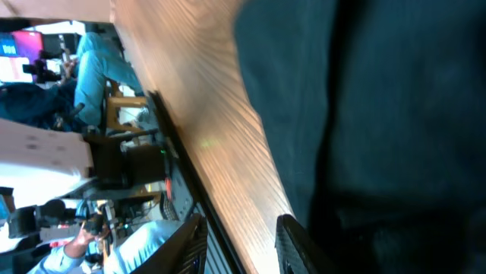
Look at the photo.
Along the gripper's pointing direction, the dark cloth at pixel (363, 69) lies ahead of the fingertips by 103 millimeters.
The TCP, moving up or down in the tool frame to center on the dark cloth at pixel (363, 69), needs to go 42 millimeters up.
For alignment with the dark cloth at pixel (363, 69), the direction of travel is right.
